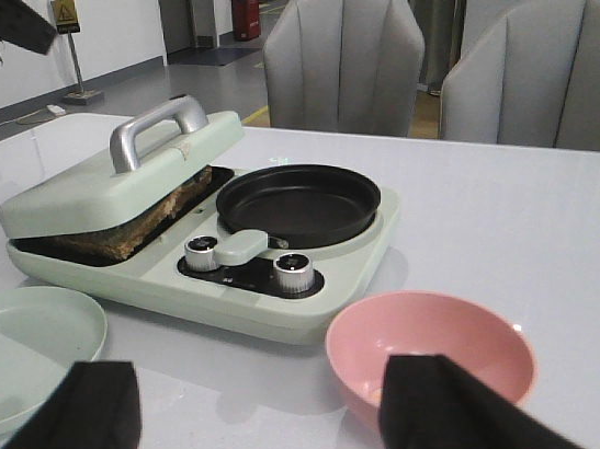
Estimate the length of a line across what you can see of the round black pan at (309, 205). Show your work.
Physical size: about 15.7 cm
Edges: (217, 206), (377, 206)
Size in pixels = 377 - 217 = 160 px
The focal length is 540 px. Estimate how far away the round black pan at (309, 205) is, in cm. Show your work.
Depth = focal length * physical size / size in pixels = 540 * 15.7 / 160 = 53.0 cm
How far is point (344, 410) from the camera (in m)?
0.397
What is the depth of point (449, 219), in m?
0.639
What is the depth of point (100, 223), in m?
0.457
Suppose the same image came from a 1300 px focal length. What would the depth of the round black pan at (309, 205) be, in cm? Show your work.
Depth = focal length * physical size / size in pixels = 1300 * 15.7 / 160 = 127.6 cm
